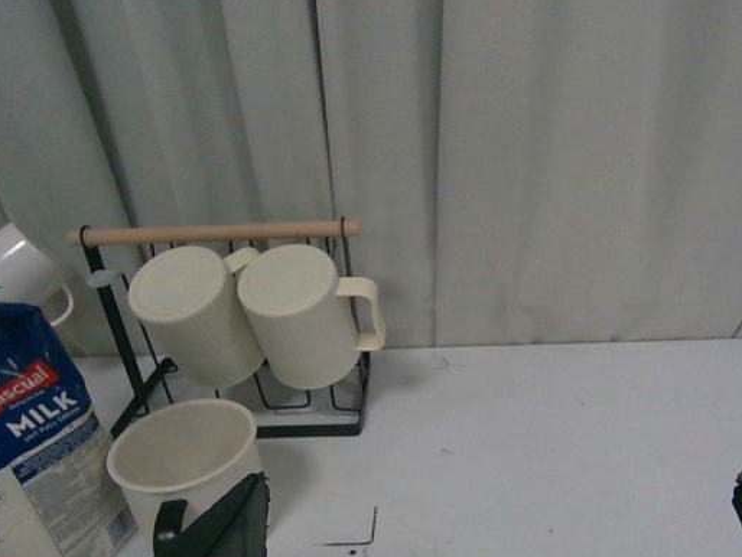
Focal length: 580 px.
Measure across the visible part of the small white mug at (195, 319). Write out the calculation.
Actual size: about 11.1 cm
Opposite edges: (190, 245), (200, 382)
Size in pixels = sqrt((200 - 190)^2 + (382 - 245)^2) = 137 px
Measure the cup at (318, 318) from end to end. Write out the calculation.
Actual size: about 11.5 cm
Opposite edges: (286, 245), (344, 375)
Size in pixels = sqrt((344 - 286)^2 + (375 - 245)^2) = 142 px
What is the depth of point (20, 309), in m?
0.327
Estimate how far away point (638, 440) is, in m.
0.499
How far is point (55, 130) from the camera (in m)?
0.477
